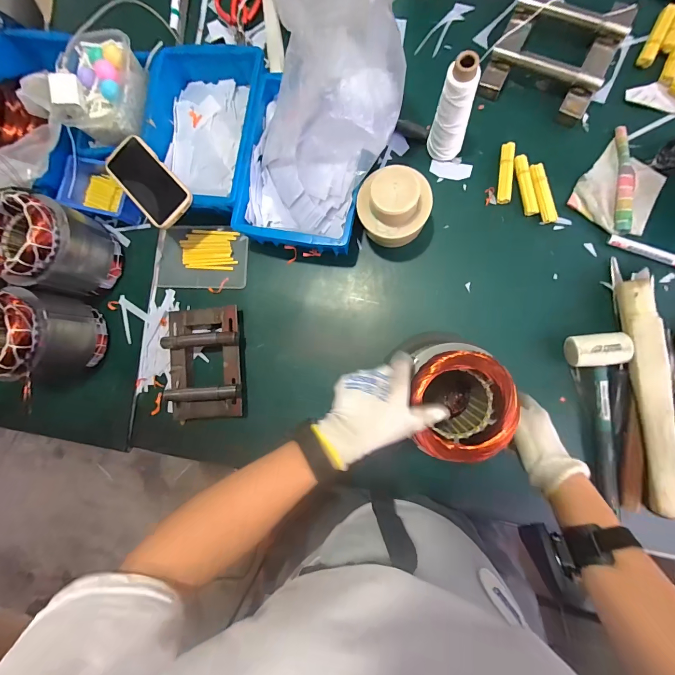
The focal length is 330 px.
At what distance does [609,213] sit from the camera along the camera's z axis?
535 millimetres

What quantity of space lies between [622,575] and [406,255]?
1.601 ft

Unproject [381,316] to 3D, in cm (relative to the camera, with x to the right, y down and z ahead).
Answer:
(7.9, -3.8, 60.8)

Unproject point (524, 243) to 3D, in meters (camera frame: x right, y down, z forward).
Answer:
(0.318, -0.161, 0.570)

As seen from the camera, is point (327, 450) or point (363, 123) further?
point (363, 123)

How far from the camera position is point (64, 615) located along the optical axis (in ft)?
0.757

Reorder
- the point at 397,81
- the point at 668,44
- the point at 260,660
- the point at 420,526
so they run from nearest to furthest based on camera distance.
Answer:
the point at 260,660 → the point at 420,526 → the point at 397,81 → the point at 668,44

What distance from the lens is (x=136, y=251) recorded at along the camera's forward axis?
0.672m

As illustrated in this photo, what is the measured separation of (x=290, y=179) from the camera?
1.841ft

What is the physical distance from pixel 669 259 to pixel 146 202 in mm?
850

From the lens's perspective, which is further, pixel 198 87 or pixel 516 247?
pixel 198 87

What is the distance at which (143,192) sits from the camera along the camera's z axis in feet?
1.874

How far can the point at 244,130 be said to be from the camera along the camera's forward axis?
0.554 meters

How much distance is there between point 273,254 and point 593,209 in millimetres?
544

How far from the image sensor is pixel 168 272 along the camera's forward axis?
0.656m

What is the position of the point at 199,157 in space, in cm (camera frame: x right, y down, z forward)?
(-25.8, -33.5, 62.3)

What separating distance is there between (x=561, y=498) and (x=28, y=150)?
3.120 ft

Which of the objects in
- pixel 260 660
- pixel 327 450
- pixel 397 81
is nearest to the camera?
pixel 260 660

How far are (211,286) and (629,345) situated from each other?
0.696m

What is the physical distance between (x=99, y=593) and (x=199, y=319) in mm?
439

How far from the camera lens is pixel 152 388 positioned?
652 millimetres

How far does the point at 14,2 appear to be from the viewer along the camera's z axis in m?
0.644
